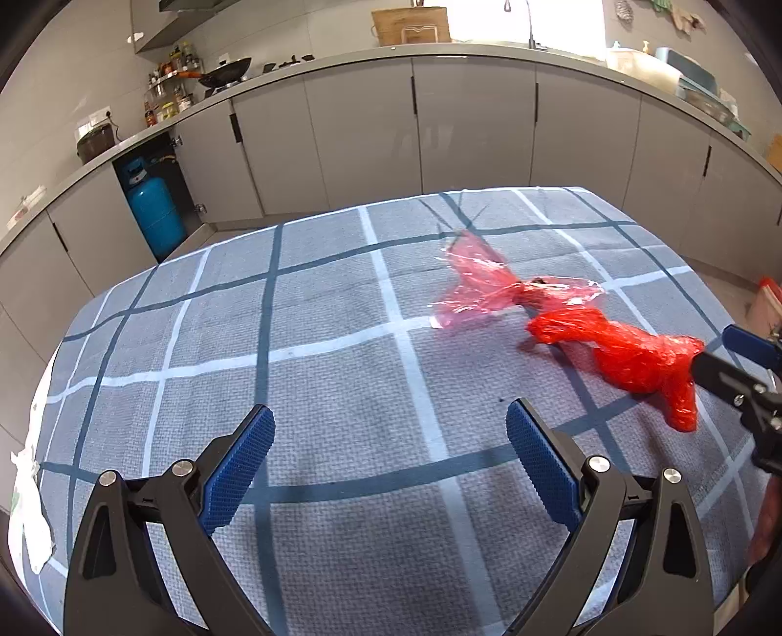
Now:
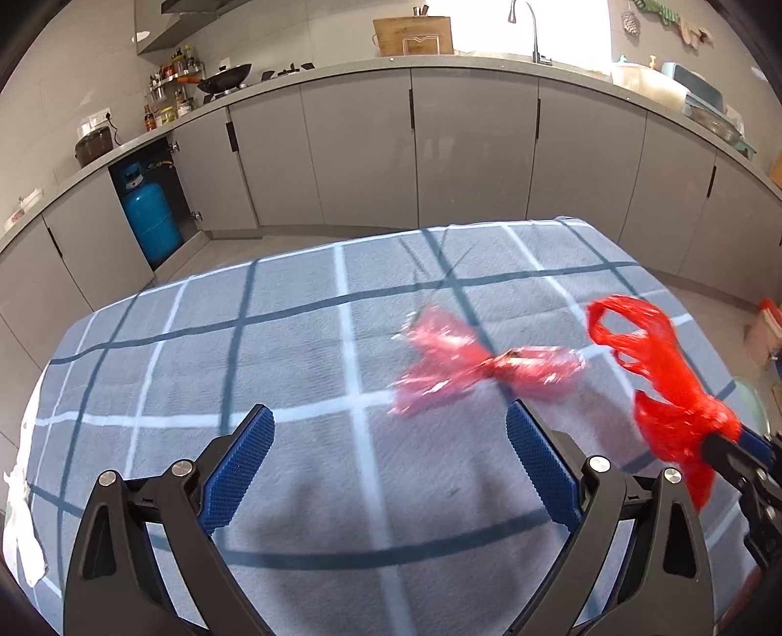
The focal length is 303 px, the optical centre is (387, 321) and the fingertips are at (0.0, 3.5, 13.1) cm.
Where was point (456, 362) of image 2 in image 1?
[490, 285]
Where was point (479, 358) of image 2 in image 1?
[510, 281]
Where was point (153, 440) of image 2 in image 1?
[181, 389]
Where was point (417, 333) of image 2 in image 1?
[454, 256]
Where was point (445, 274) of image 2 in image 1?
[465, 225]
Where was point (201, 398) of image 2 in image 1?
[234, 342]
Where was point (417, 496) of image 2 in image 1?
[467, 406]
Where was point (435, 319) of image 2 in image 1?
[468, 247]
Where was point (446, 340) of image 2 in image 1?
[480, 264]
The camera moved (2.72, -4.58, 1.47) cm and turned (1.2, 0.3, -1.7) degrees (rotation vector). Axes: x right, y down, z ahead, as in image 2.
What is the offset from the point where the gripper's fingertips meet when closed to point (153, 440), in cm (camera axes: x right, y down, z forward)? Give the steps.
In image 1: (181, 389)
Lens distortion: too large to triangulate
Estimated depth: about 18.1 cm
Right of the camera: about -19.6 cm
Down from the camera: about 9.9 cm
Offset = (right, down, depth) - fingertips = (-19.6, 9.9, 18.1) - (0.0, 3.5, 13.1) = (-19.6, 6.4, 5.0) cm
Between the fingers? no
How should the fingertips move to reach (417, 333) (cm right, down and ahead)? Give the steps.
In image 1: (454, 256)
Lens distortion: small
With the camera's turn undone = (454, 256) rotated by (-1.2, -0.3, 1.7) degrees = (454, 265)
Parallax in y = 265 - 333 = -68 px
Pixels from centre = 265 - 321 = -56 px
Depth = (focal length * move down - pixels from centre * move ahead) / parallax = (303 * (-4.58) - (-56) * 1.47) / (-68) = (-1387.74 - (-82.32)) / (-68) = -1305.42 / (-68) = 19.2 cm
Right of the camera = (x - centre x) * depth / focal length = (417 - 387) * 19.2 / 303 = 1.9 cm
Down from the camera = (y - centre y) * depth / focal length = (333 - 321) * 19.2 / 303 = 0.8 cm
Offset = (right, down, depth) - fingertips = (1.9, 0.8, 19.2) - (0.0, 3.5, 13.1) = (1.9, -2.7, 6.1) cm
Between the fingers? no
